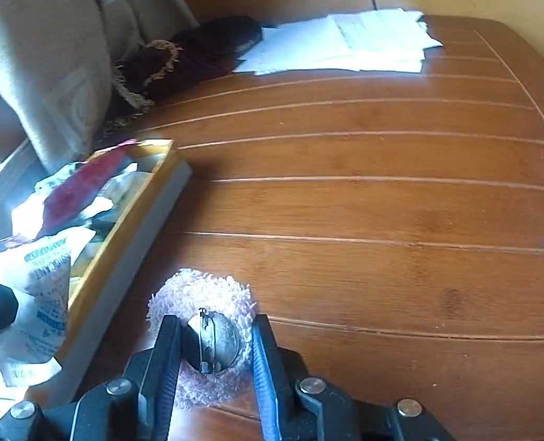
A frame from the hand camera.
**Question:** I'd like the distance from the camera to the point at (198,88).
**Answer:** 49.1 centimeters.

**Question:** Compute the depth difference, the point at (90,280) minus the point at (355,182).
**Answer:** -5.3 centimeters.

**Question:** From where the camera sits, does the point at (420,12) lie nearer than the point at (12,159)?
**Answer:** No.

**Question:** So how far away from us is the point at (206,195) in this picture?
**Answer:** 30.0 centimeters.

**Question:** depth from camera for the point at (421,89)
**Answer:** 32.7 centimeters.

